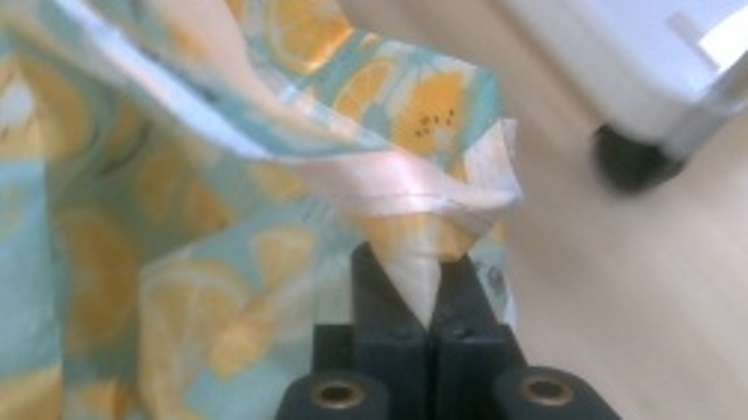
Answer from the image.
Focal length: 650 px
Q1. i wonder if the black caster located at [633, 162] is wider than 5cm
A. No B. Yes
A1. A.

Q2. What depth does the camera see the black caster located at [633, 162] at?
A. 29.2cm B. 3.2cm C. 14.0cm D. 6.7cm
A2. A.

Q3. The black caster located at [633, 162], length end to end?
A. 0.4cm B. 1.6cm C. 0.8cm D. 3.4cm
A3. D.

